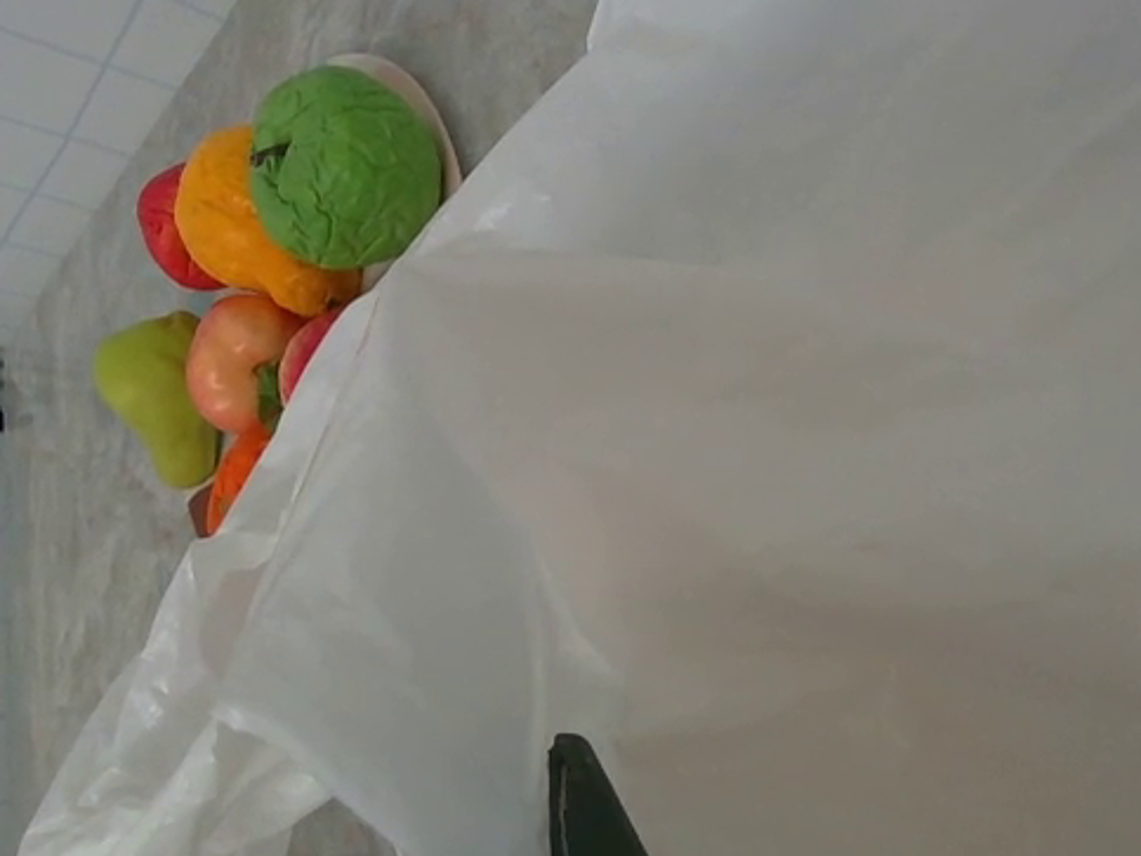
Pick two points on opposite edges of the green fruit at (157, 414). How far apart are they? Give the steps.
True span ≈ 8.2 cm
Edge pixels: (141, 323), (169, 483)
Span in the image = √((169 − 141)² + (483 − 323)²) = 162 px
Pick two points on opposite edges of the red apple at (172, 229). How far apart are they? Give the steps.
True span ≈ 5.2 cm
Edge pixels: (155, 177), (192, 289)
Span in the image = √((192 − 155)² + (289 − 177)²) = 118 px
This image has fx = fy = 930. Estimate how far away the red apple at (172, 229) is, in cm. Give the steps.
Distance = focal length × true span / span in the image = 930 × 5.2 / 118 = 41.0 cm
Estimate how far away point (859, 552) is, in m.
0.207
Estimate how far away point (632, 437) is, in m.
0.227
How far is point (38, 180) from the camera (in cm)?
66.3
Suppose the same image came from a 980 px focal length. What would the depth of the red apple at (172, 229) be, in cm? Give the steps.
Distance = focal length × true span / span in the image = 980 × 5.2 / 118 = 43.2 cm
